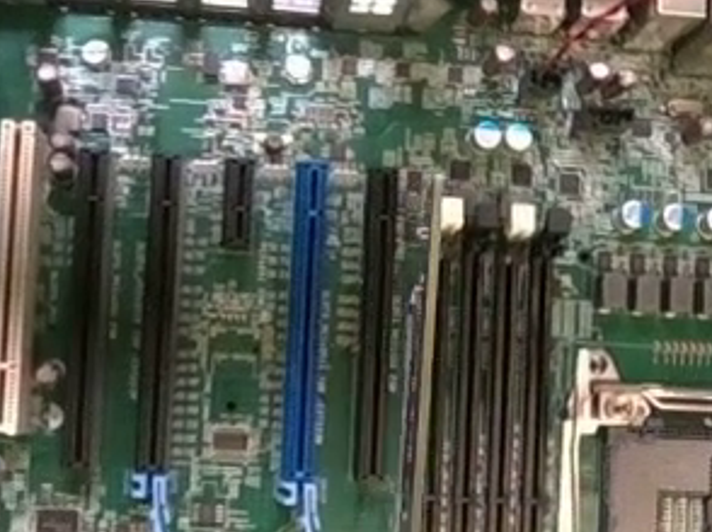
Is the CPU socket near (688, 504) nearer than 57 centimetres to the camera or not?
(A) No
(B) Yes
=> B
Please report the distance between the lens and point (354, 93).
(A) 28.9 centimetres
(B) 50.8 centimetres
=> A
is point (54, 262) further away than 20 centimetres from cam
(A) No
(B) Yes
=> B
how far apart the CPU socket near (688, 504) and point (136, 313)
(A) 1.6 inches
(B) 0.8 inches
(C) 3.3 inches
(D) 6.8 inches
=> D
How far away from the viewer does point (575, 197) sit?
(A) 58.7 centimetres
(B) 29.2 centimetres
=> B
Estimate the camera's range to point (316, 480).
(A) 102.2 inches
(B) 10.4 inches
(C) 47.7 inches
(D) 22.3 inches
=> B
